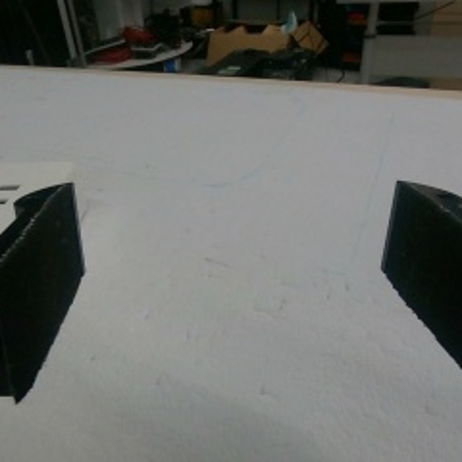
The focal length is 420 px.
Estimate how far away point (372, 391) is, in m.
0.141
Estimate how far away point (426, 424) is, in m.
0.130
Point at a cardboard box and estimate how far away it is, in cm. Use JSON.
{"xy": [241, 35], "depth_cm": 234.4}
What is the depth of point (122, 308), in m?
0.182
